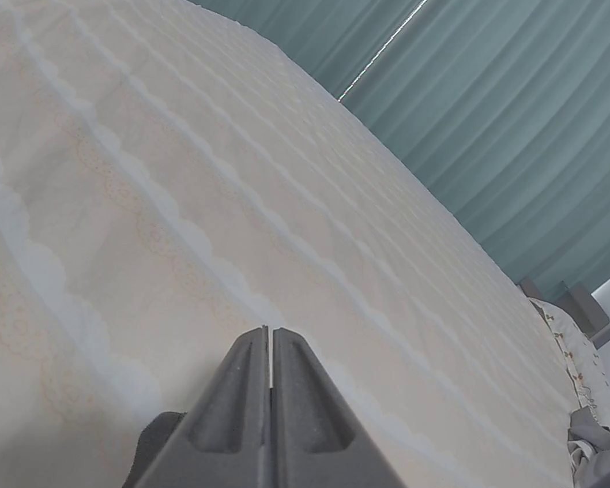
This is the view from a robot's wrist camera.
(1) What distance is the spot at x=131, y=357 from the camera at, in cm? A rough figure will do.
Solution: The camera is 10 centimetres from the spot at x=131, y=357.
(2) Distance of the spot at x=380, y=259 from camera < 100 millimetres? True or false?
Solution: false
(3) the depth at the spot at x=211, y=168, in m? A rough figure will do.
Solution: I'd say 0.21 metres.
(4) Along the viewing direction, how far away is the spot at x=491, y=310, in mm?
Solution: 538 millimetres or so.
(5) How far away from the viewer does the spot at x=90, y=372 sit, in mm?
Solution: The camera is 89 millimetres from the spot at x=90, y=372.
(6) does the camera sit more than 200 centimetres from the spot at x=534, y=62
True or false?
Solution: false
